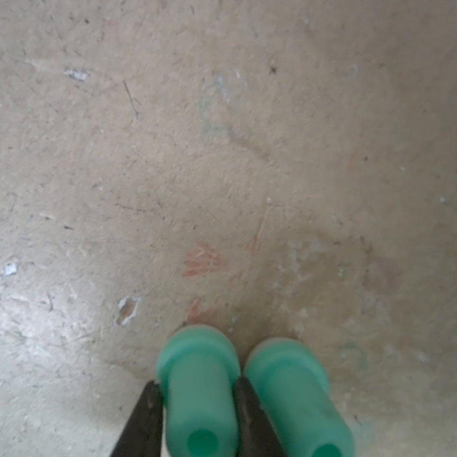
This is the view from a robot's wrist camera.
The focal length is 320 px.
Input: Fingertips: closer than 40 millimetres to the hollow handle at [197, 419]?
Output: Yes
